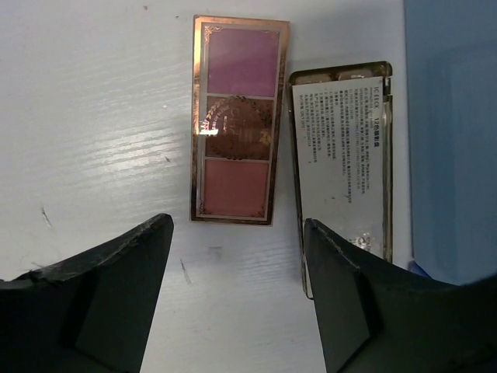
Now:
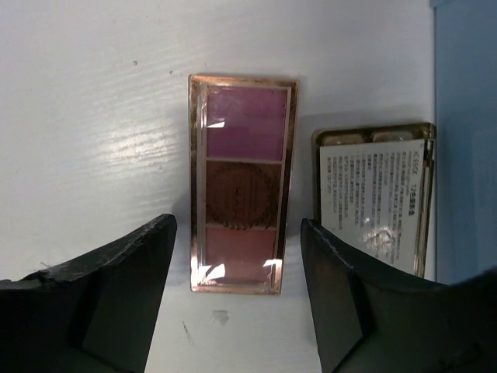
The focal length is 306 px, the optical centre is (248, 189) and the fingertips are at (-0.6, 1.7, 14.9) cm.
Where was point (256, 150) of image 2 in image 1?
[251, 86]
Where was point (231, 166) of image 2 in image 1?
[229, 101]
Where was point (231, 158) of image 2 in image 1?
[229, 94]
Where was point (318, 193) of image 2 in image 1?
[293, 128]
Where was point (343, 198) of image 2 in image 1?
[316, 132]
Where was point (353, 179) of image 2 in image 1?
[323, 114]
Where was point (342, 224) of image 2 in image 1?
[317, 156]
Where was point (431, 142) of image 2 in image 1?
[388, 79]
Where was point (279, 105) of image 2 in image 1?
[271, 45]
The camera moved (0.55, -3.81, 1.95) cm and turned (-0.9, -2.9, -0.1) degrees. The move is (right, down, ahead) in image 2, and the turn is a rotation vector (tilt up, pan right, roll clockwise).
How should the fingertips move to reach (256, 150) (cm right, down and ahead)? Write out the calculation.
Same point in image 1: (251, 86)
Lens distortion: small
Corrected for the turn = (251, 86) rotated by (0.9, 2.9, 0.1) degrees = (267, 80)
Disparity in y = 80 - 150 = -70 px
Pixels from centre = 80 - 189 = -109 px
Depth = (focal length · move down - pixels from centre · move ahead) / disparity = (306 · (-3.81) - (-109) · 1.95) / (-70) = (-1165.86 - (-212.55)) / (-70) = -953.31 / (-70) = 13.6 cm
Right of the camera = (x - centre x) · depth / focal length = (256 - 248) · 13.6 / 306 = 0.4 cm
Down from the camera = (y - centre y) · depth / focal length = (150 - 189) · 13.6 / 306 = -1.7 cm
Offset = (right, down, depth) - fingertips = (0.4, -1.7, 13.6) - (-0.6, 1.7, 14.9) = (1.0, -3.4, -1.3) cm
Between the fingers? no
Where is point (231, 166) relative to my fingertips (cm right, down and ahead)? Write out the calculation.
Same point in image 1: (229, 101)
Lens distortion: small
Corrected for the turn = (229, 101) rotated by (0.9, 2.9, 0.1) degrees = (245, 96)
Disparity in y = 96 - 166 = -70 px
Pixels from centre = 96 - 189 = -93 px
Depth = (focal length · move down - pixels from centre · move ahead) / disparity = (306 · (-3.81) - (-93) · 1.95) / (-70) = (-1165.86 - (-181.35)) / (-70) = -984.51 / (-70) = 14.1 cm
Right of the camera = (x - centre x) · depth / focal length = (231 - 248) · 14.1 / 306 = -0.8 cm
Down from the camera = (y - centre y) · depth / focal length = (166 - 189) · 14.1 / 306 = -1.1 cm
Offset = (right, down, depth) - fingertips = (-0.8, -1.1, 14.1) - (-0.6, 1.7, 14.9) = (-0.2, -2.8, -0.8) cm
Between the fingers? no
